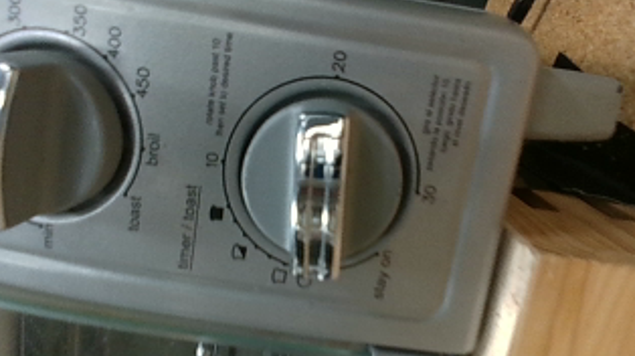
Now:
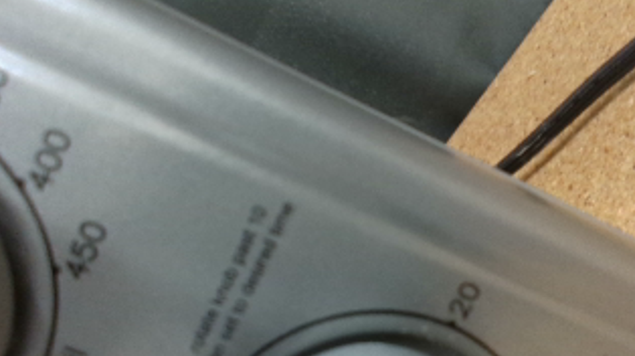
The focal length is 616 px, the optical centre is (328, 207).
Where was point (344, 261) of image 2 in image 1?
[268, 56]
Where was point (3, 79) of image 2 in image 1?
[85, 10]
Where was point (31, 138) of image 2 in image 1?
[104, 34]
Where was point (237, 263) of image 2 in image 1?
[214, 72]
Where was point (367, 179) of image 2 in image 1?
[265, 8]
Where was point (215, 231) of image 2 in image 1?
[198, 57]
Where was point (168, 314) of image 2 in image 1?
[190, 106]
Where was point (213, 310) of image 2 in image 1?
[211, 100]
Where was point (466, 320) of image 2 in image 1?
[343, 73]
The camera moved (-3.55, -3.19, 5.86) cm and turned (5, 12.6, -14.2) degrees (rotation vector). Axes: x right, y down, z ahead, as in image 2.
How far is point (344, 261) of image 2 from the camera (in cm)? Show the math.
Same point in image 1: (268, 56)
Lens distortion: small
Corrected for the turn = (268, 56) rotated by (-5, -12.6, 14.2) degrees = (164, 80)
Disparity in y = 80 - 261 = -181 px
Pixels from centre = 80 - 207 = -127 px
Depth = (focal length · move down - pixels from centre · move ahead) / disparity = (616 · (-3.19) - (-127) · 5.86) / (-181) = (-1965.04 - (-744.22)) / (-181) = -1220.82 / (-181) = 6.7 cm
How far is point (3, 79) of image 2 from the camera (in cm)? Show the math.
Same point in image 1: (85, 10)
Lens distortion: small
Corrected for the turn = (85, 10) rotated by (-5, -12.6, 14.2) degrees = (-21, -25)
Disparity in y = -25 - 79 = -104 px
Pixels from centre = -25 - 207 = -232 px
Depth = (focal length · move down - pixels from centre · move ahead) / disparity = (616 · (-3.19) - (-232) · 5.86) / (-104) = (-1965.04 - (-1359.52)) / (-104) = -605.52 / (-104) = 5.8 cm
